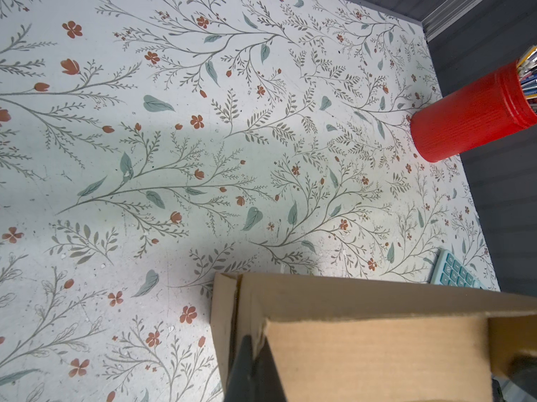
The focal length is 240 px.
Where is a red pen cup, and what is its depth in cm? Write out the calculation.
Position in the image: (486, 111)
Endpoints: (459, 89), (487, 142)
Apparent size = √((487 − 459)² + (142 − 89)²) = 60 px
True size ≈ 9.7 cm
Distance = focal length × true size / apparent size = 240 × 9.7 / 60 = 38.8 cm
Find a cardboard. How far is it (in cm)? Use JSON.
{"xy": [410, 349], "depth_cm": 12.2}
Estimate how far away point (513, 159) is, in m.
0.533
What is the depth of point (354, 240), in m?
0.360
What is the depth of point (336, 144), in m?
0.378
